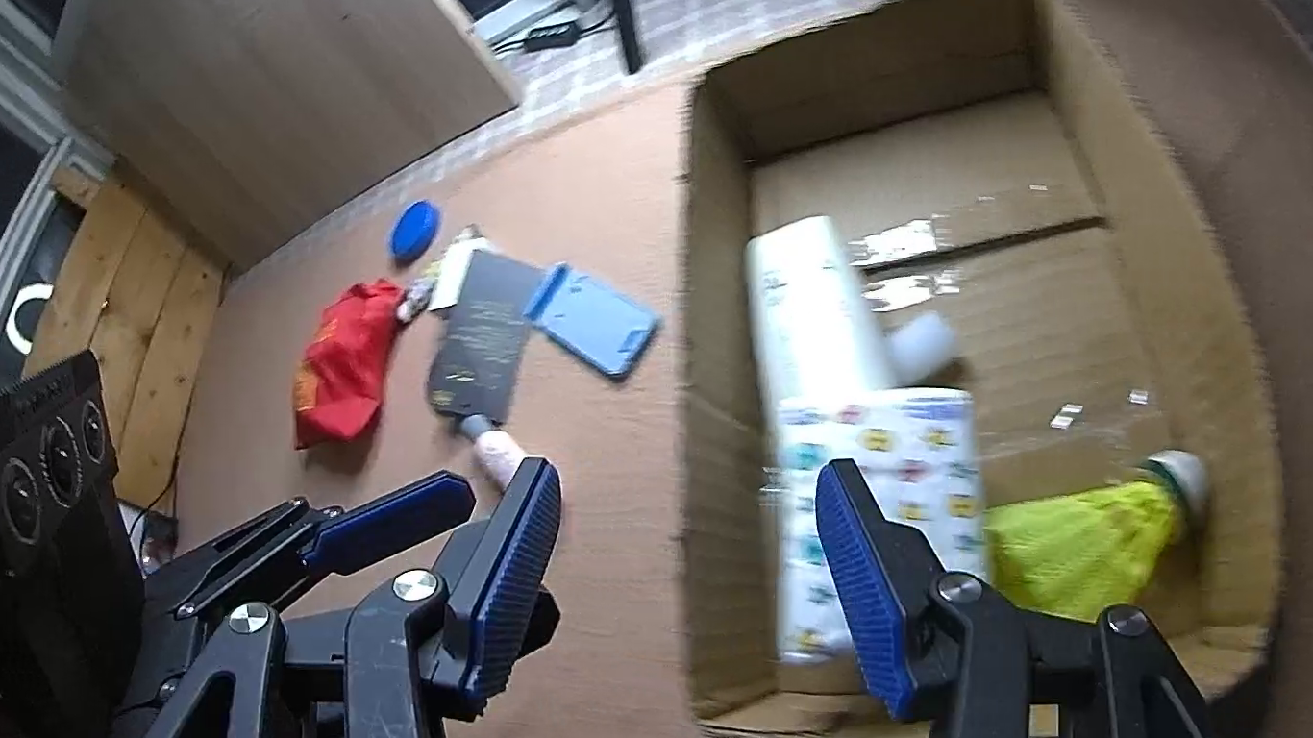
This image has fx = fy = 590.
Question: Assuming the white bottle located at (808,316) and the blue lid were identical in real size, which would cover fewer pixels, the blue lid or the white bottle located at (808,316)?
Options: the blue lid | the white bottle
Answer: the blue lid

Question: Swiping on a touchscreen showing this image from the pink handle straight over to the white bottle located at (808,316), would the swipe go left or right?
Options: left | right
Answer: right

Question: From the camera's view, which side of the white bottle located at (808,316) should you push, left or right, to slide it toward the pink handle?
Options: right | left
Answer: right

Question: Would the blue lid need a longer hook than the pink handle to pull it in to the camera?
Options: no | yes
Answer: yes

